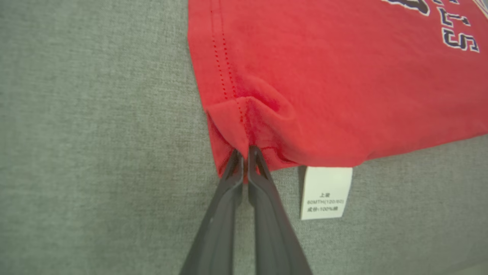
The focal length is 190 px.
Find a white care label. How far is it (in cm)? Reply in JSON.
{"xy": [326, 192], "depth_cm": 9.9}
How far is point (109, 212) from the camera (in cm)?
7.8
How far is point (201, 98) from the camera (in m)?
0.092
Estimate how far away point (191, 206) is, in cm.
8.5
